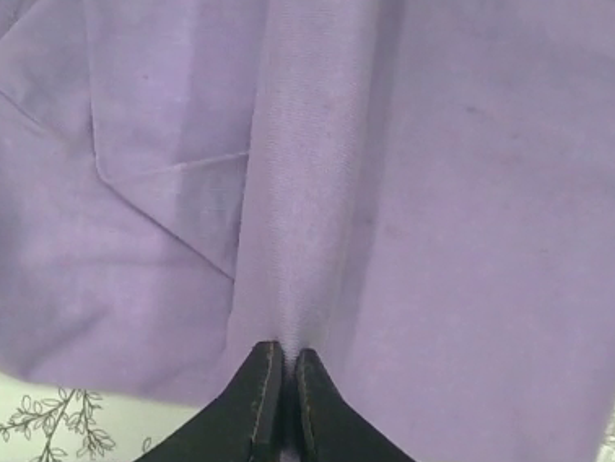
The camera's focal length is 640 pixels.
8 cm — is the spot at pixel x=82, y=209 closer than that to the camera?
No

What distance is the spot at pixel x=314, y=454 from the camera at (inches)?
I'd say 3.2 in.

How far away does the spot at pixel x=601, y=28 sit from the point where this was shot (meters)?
0.227 m, roughly.

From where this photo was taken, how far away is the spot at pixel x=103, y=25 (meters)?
0.199 m, roughly.

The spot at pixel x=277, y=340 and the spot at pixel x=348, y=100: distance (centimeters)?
Estimated: 7.2 cm.

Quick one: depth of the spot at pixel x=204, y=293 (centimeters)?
Close to 20.0 cm.

